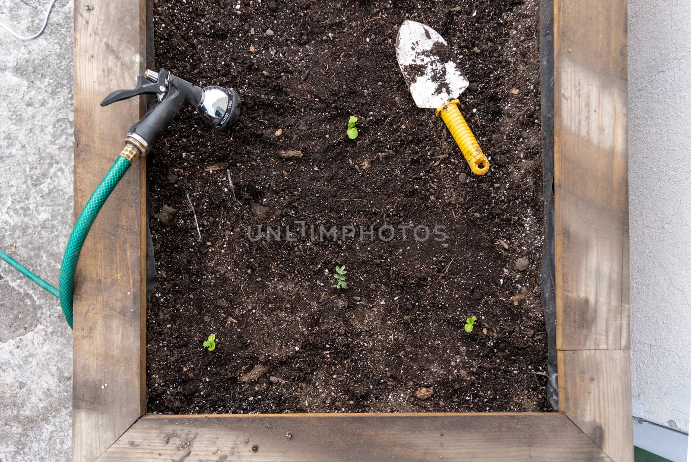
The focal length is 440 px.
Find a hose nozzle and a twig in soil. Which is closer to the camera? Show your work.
Hose nozzle: pixel (171, 105), depth ~ 53.7 cm
Twig in soil: pixel (195, 217), depth ~ 62.8 cm
Compare the depths: 53.7 < 62.8
Answer: hose nozzle
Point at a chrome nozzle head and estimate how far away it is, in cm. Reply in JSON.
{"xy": [219, 107], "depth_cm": 58.7}
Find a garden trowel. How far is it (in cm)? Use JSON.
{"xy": [437, 84], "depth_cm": 63.5}
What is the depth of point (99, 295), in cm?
57.1
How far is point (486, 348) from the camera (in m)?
0.629
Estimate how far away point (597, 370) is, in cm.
57.5
